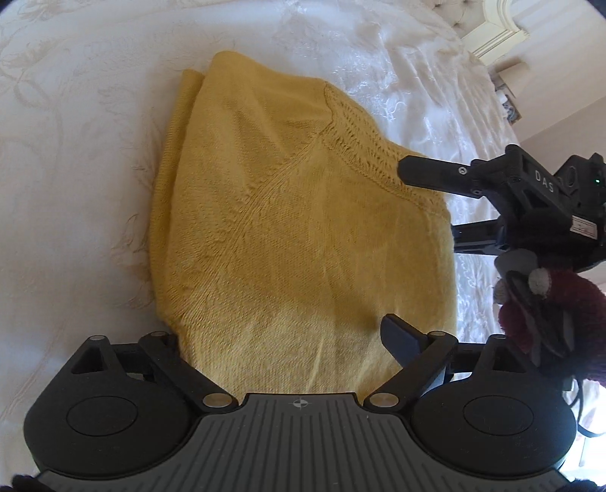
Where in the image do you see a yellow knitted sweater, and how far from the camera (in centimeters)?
[287,226], 13.4 centimeters

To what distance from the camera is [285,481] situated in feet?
0.125

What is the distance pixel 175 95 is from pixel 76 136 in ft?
0.200

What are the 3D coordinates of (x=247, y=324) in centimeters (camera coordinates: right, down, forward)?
(-2.2, 3.0, 11.4)

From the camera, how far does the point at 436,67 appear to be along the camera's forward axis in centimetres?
52.4

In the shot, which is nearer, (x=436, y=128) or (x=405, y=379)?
(x=405, y=379)

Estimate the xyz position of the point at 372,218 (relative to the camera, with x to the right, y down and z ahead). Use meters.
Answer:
(0.046, -0.022, 0.172)

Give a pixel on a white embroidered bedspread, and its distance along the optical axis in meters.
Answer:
(76, 170), 0.091 meters

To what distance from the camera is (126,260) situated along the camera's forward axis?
9.9 centimetres

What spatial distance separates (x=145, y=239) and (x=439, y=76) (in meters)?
0.690

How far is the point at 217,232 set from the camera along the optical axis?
4.46 inches

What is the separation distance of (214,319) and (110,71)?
0.485 feet

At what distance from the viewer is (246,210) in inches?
4.84

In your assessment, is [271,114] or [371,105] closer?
[271,114]

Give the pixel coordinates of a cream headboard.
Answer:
(499, 30)

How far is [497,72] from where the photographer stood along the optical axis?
48.38 inches

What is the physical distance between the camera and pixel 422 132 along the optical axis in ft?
0.934

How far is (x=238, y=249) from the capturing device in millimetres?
117

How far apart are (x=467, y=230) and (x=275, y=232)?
176 millimetres

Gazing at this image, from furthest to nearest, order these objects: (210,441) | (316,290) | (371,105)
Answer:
(371,105) → (316,290) → (210,441)
